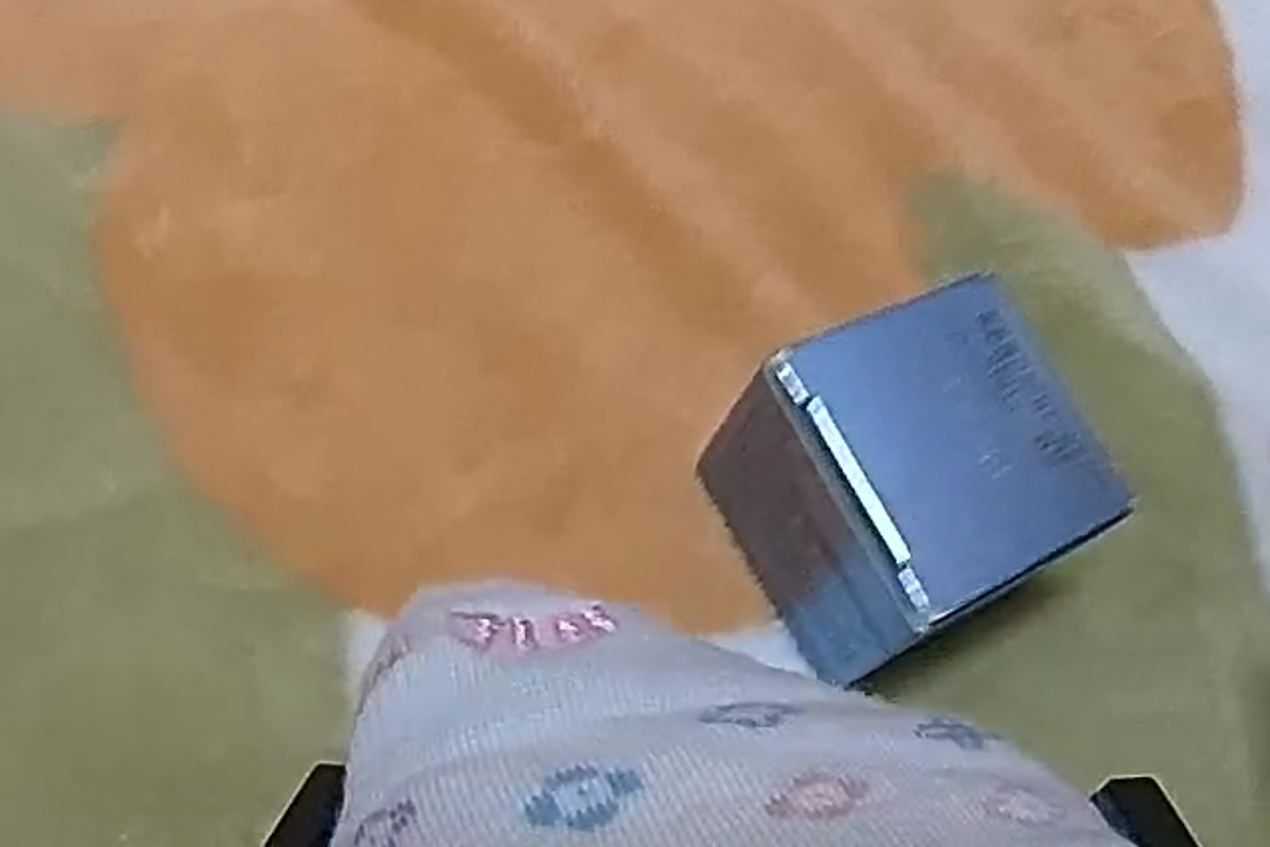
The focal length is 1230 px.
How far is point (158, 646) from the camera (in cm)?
14.3
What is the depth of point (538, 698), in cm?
10.2
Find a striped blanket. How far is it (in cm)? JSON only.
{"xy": [98, 90], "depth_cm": 18.5}
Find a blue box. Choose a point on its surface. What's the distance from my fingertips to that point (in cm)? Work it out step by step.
Where the fingertips would meet: at (735, 795), depth: about 13.1 cm
Blue box: at (909, 460), depth: about 14.3 cm
Forward = object depth - fingertip depth = 14.3 - 13.1 = 1.2 cm
Right of the fingertips: about 2.0 cm
Down from the fingertips: about -3.6 cm
Distance = sqrt(forward^2 + right^2 + down^2) = sqrt(1.2^2 + 2.0^2 + (-3.6)^2) = 4.3 cm
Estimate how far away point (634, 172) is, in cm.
18.8
